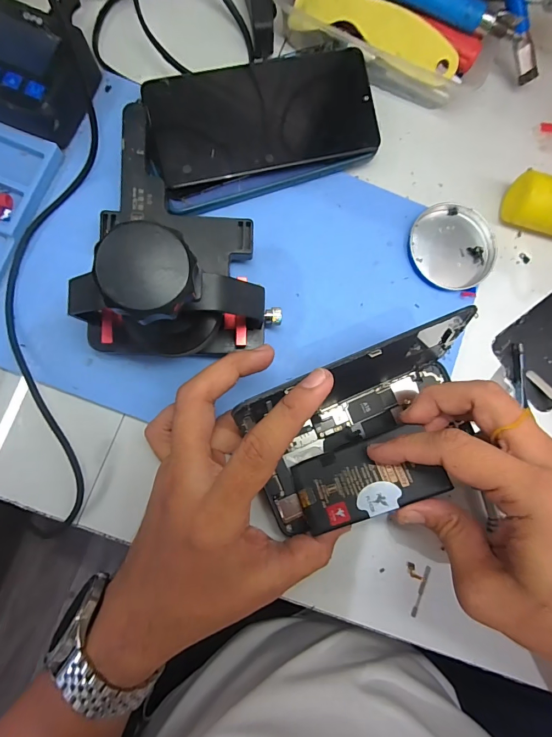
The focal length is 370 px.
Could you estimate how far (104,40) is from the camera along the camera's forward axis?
0.28 meters

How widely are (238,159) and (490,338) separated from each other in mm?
227

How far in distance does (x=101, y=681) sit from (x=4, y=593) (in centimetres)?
97.1

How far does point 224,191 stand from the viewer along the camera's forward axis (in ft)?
0.87

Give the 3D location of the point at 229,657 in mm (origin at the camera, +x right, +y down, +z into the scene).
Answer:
(-41, 254, 325)

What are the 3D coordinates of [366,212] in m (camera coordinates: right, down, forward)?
(0.068, -0.117, 0.278)

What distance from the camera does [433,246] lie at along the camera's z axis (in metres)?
0.28

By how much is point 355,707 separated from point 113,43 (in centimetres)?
51.8

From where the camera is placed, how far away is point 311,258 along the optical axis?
0.882 feet

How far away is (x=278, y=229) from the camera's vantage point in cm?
26.7

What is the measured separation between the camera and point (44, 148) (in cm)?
24.8

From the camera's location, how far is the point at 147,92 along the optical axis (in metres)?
0.25

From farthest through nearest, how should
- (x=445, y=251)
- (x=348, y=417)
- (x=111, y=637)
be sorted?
(x=445, y=251) > (x=348, y=417) > (x=111, y=637)

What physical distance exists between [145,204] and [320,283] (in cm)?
12.7

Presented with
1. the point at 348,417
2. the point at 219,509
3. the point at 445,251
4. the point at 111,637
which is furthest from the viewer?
the point at 445,251

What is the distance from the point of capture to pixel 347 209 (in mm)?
277

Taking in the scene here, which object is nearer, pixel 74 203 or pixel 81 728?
pixel 81 728

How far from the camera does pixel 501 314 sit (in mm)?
284

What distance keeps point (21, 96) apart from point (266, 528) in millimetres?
317

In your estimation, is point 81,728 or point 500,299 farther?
point 500,299

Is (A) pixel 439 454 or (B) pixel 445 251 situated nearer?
(A) pixel 439 454

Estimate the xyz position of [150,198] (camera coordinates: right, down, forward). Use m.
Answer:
(-0.080, -0.109, 0.236)

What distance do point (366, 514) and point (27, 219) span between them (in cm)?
29.2
